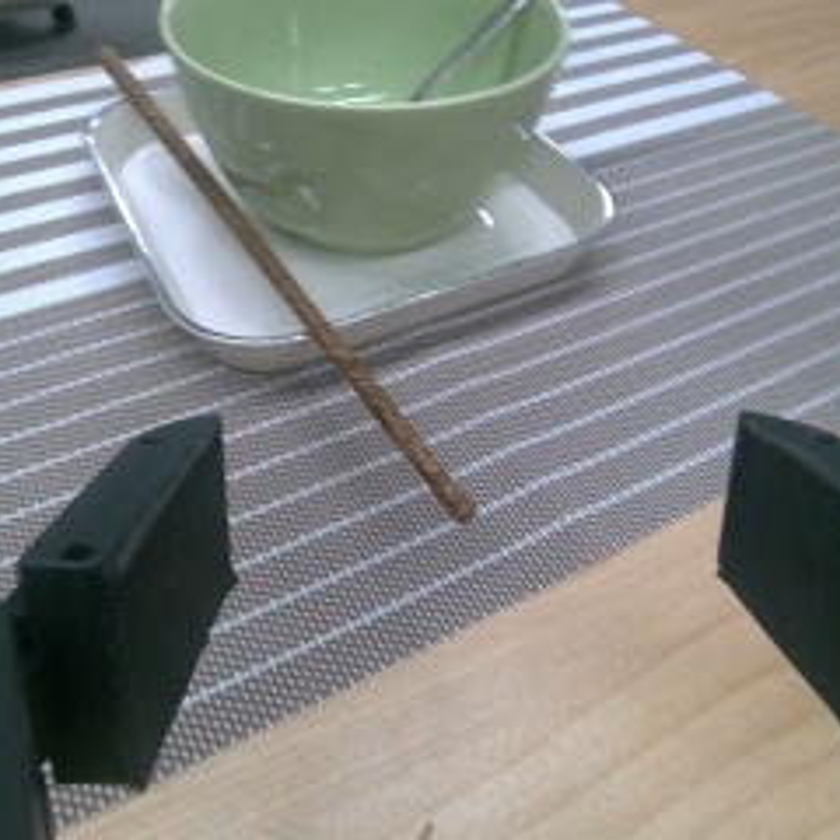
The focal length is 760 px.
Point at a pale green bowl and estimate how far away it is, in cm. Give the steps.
Pixel: (365, 166)
Edge pixels: (201, 126), (530, 126)
Size in pixels = 530 - 201 = 329 px
Actual size ≈ 9.4 cm
Depth = focal length · actual size / size in pixels = 760 · 9.4 / 329 = 21.7 cm
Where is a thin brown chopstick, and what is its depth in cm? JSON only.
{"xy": [376, 400], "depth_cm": 18.4}
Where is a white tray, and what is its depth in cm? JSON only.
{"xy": [537, 229], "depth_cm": 26.7}
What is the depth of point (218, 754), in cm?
15.4
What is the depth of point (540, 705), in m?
0.162
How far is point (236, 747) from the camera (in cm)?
15.4
